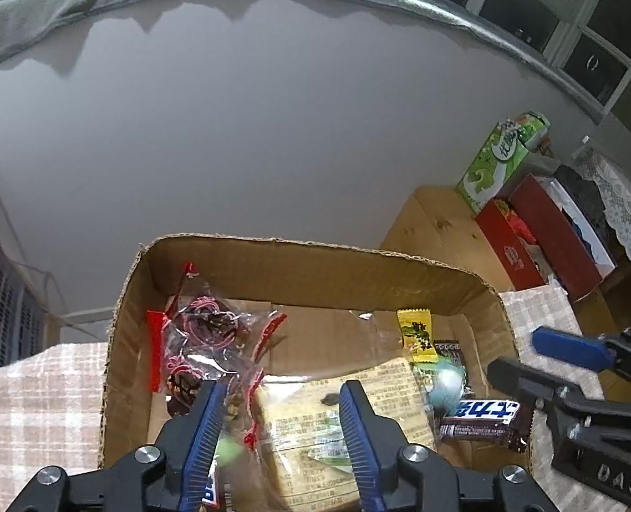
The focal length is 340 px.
Estimate the camera's range to the surface at (388,318). Use mm. Reply in plain English.
Answer:
From the lens, the surface at (388,318) is about 267mm away.
Check which of the surface at (135,302) and the surface at (490,213) is farther from the camera. Reply in plain English.
Answer:
Of the surface at (135,302) and the surface at (490,213), the more remote from the camera is the surface at (490,213).
The surface at (256,349) and the surface at (441,33): which of them is farther from the lens? Reply in plain English.
Answer:
Comparing how far the surface at (256,349) and the surface at (441,33) are from the camera, the farther is the surface at (441,33).
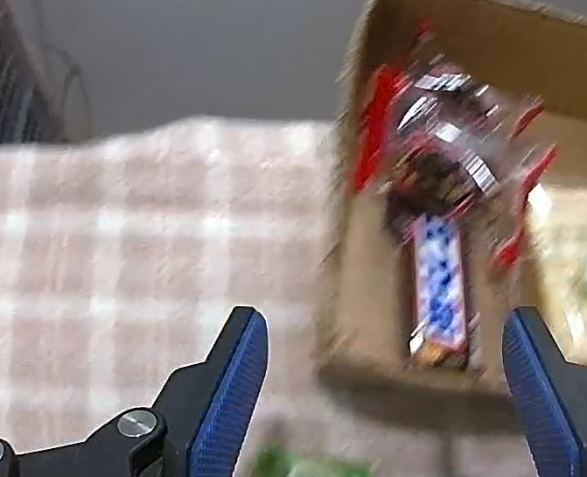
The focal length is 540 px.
Estimate the camera's range to the surface at (357,346). Use mm. Reply in plain English.
Answer:
From the lens, the surface at (357,346) is about 216mm away.
Check which of the surface at (40,380) and the surface at (198,10) is farther from the camera. Reply in plain English.
Answer:
Of the surface at (40,380) and the surface at (198,10), the more remote from the camera is the surface at (198,10).
The surface at (156,173) and the surface at (545,374): which of them is farther from the lens? Reply in plain English.
Answer:
Comparing how far the surface at (156,173) and the surface at (545,374) are from the camera, the farther is the surface at (156,173).
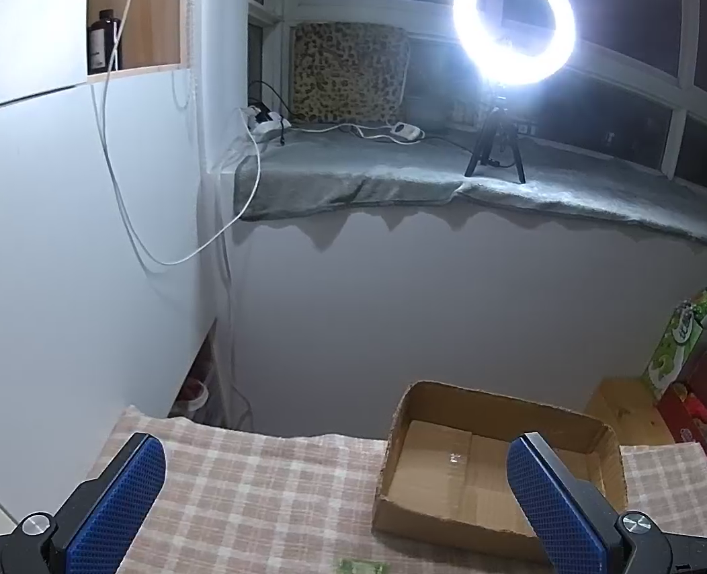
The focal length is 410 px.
Estimate the camera's range to the surface at (82,269). Use mm. Reply in plain English.
Answer:
From the lens, the surface at (82,269) is about 377mm away.
Check which of the surface at (285,185) and the surface at (585,134) is farther from the camera. Reply in plain English.
Answer:
Of the surface at (285,185) and the surface at (585,134), the more remote from the camera is the surface at (585,134).
The surface at (56,480) and the surface at (420,195): which of them is farther from the lens? Reply in plain English.
Answer:
Comparing how far the surface at (56,480) and the surface at (420,195) are from the camera, the farther is the surface at (420,195).
